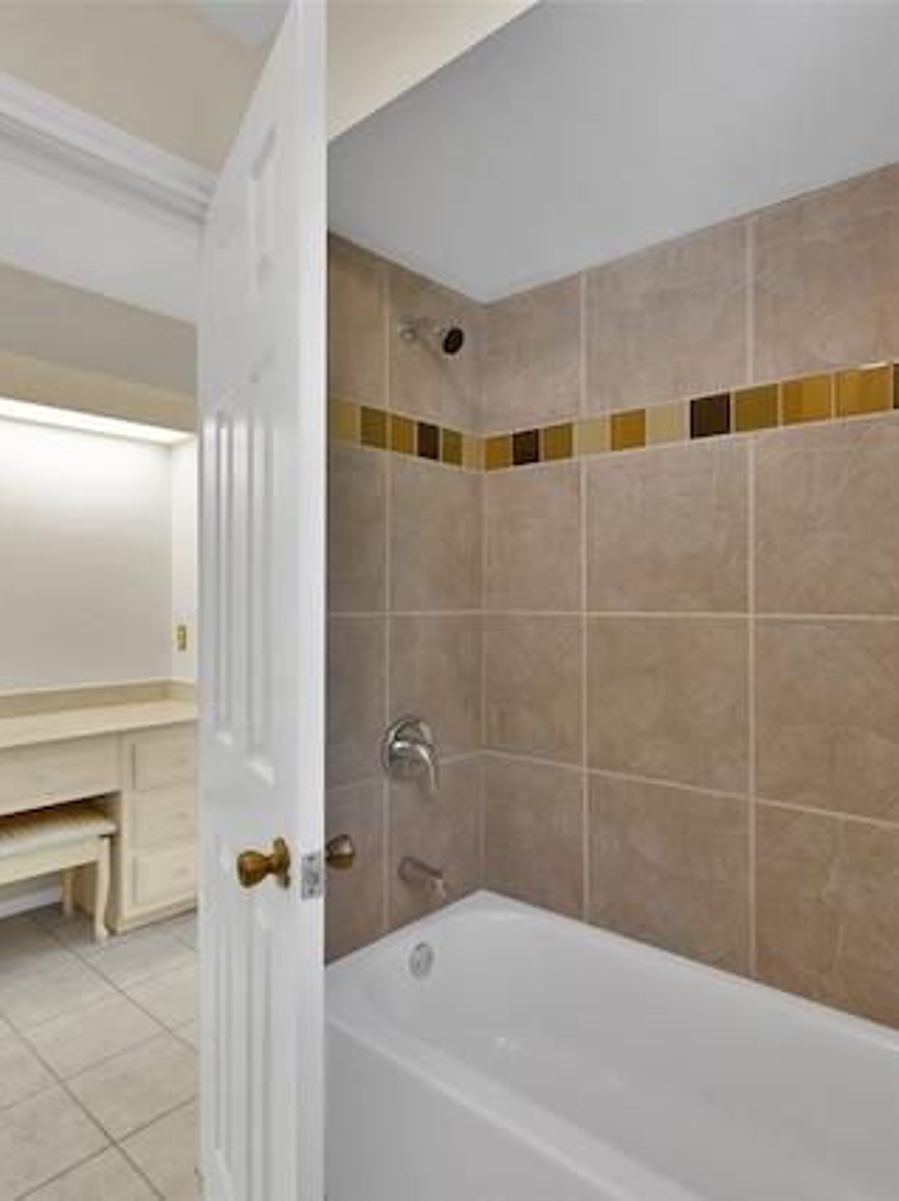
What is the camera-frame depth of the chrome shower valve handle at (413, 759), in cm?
177.3
